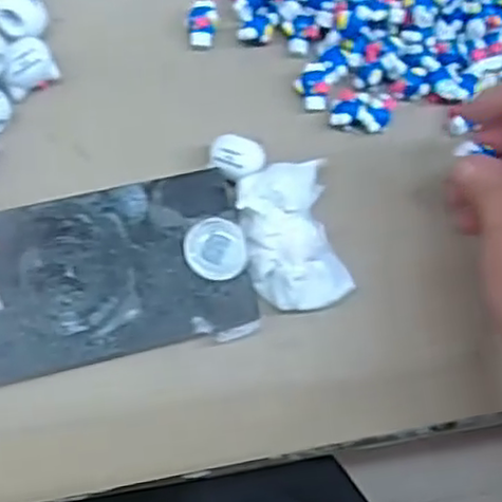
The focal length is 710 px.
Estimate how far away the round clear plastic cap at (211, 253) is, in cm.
31.9
